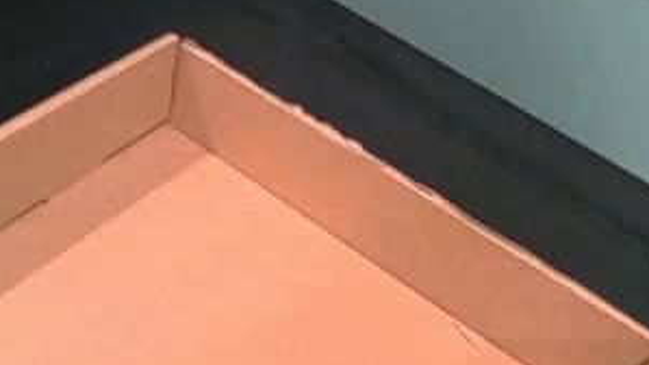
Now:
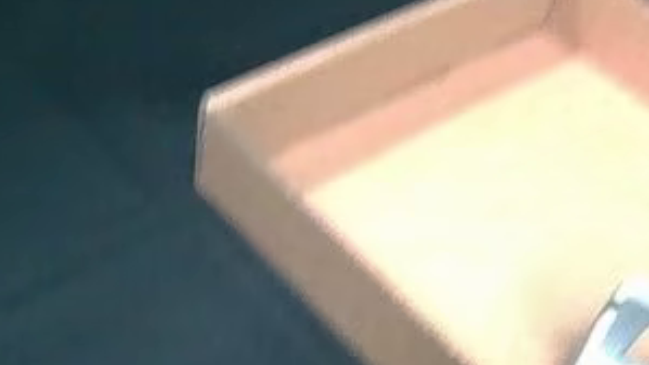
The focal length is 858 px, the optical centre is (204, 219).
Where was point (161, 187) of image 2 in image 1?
out of view
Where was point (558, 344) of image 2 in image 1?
out of view
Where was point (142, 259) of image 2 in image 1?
out of view
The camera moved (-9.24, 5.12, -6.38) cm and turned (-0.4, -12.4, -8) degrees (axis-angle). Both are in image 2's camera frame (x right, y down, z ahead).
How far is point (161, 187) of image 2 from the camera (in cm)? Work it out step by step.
In image 1: out of view, so can't triangulate
Depth ≈ 31.4 cm
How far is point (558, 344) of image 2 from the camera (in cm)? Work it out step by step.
In image 1: out of view, so can't triangulate
Depth ≈ 28.2 cm
